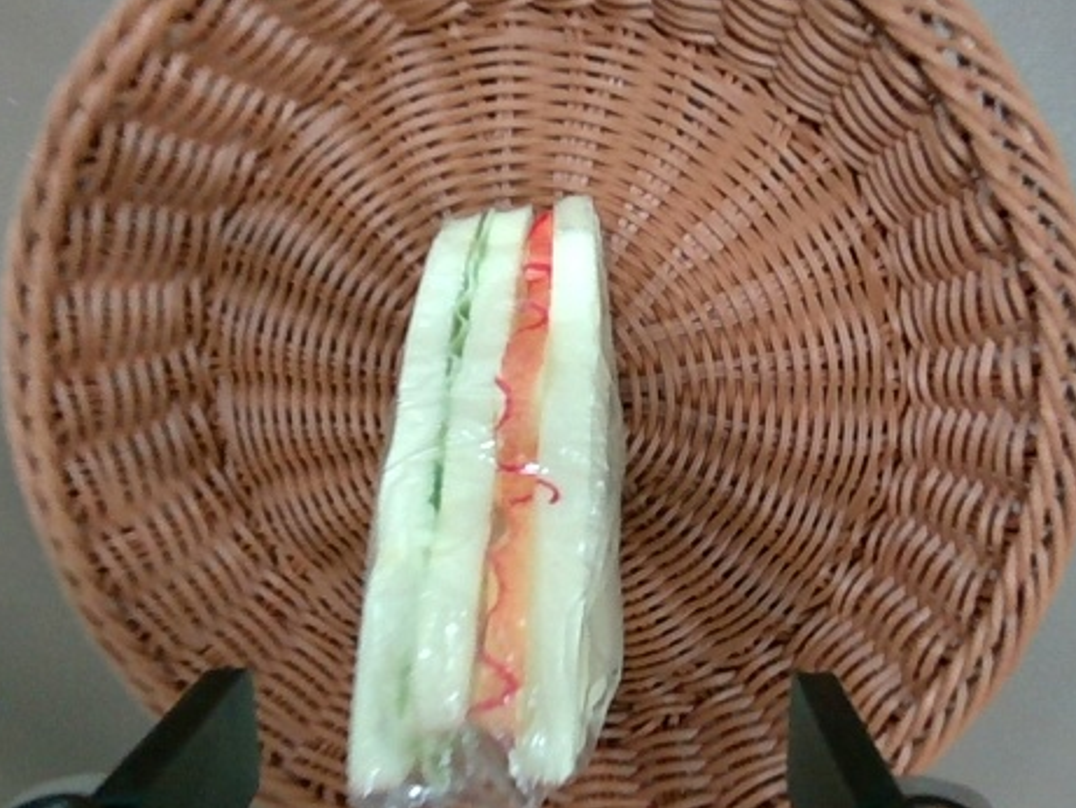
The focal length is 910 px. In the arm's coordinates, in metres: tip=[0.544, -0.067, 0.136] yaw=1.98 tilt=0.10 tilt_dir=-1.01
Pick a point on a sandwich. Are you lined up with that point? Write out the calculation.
Sandwich: at (500, 526)
Where the gripper would land: (552, 615)
Error right in the image ~ -0.014 m
Error up in the image ~ 0.016 m
Image right, in the arm's axes = (cos(yaw), sin(yaw)) = (cos(1.98), sin(1.98)) = (-0.398, 0.917)
Image up, in the arm's axes = (-sin(yaw), cos(yaw)) = (-0.917, -0.398)
Move = error right * image right + error up * image up = -0.014 * (-0.398, 0.917) + 0.016 * (-0.917, -0.398) = (-0.009, -0.019) m
Target = tip + move = (0.544, -0.067) + (-0.009, -0.019) = (0.535, -0.086) m
Length of the move = sqrt((-0.009)**2 + (-0.019)**2) = 0.021 m
Lined up (within 0.02 m)? 0.021 >= 0.02, so no
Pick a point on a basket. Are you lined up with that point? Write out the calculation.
Basket: at (848, 290)
Where the gripper would land: (552, 615)
Error right in the image ~ 0.076 m
Error up in the image ~ 0.062 m
Image right, in the arm's axes = (cos(yaw), sin(yaw)) = (cos(1.98), sin(1.98)) = (-0.398, 0.917)
Image up, in the arm's axes = (-sin(yaw), cos(yaw)) = (-0.917, -0.398)
Move = error right * image right + error up * image up = 0.076 * (-0.398, 0.917) + 0.062 * (-0.917, -0.398) = (-0.087, 0.045) m
Target = tip + move = (0.544, -0.067) + (-0.087, 0.045) = (0.457, -0.022) m
Length of the move = sqrt((-0.087)**2 + 0.045**2) = 0.098 m
Lined up (within 0.02 m)? 0.098 >= 0.02, so no
